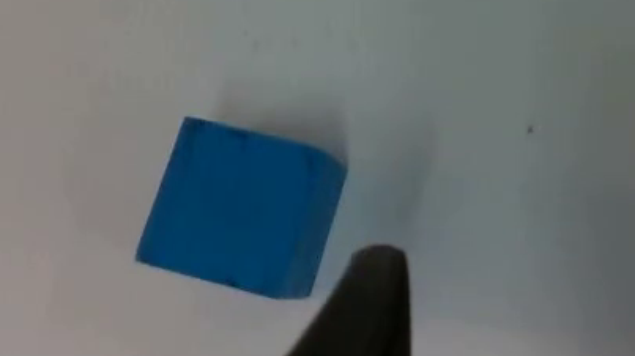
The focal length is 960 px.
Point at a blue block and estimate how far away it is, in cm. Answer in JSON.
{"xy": [243, 208], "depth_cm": 30.6}
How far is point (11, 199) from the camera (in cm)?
36.4
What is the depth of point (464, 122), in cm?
35.6
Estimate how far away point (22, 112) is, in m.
0.373
